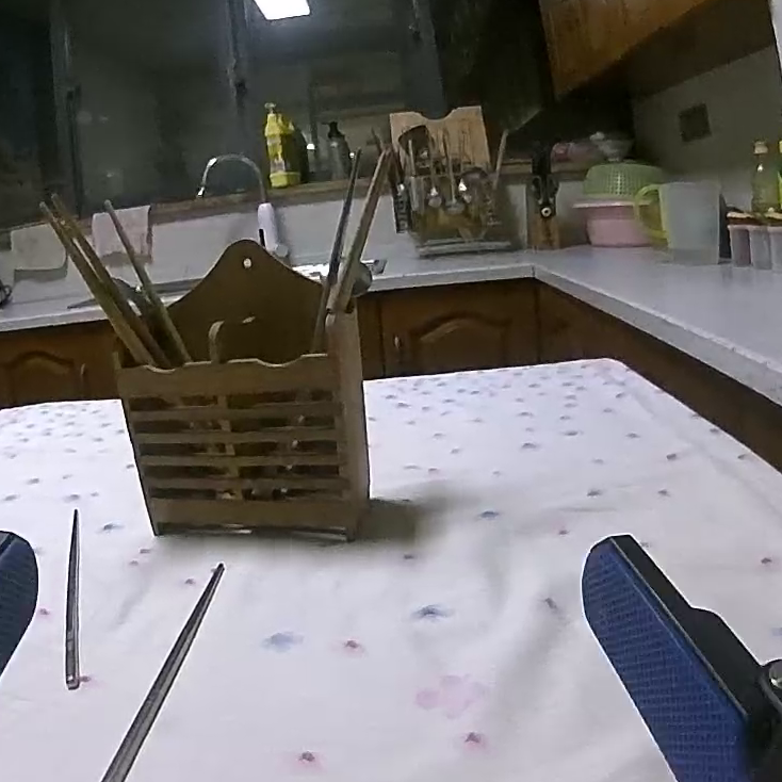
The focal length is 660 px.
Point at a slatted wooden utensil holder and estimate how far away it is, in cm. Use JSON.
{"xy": [235, 444], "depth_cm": 39.7}
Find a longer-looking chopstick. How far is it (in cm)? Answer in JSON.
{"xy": [117, 771], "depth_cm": 20.6}
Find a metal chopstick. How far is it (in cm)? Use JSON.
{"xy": [76, 511], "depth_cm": 46.7}
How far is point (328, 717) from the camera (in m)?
0.234
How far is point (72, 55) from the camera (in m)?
2.177
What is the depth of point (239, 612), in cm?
32.0
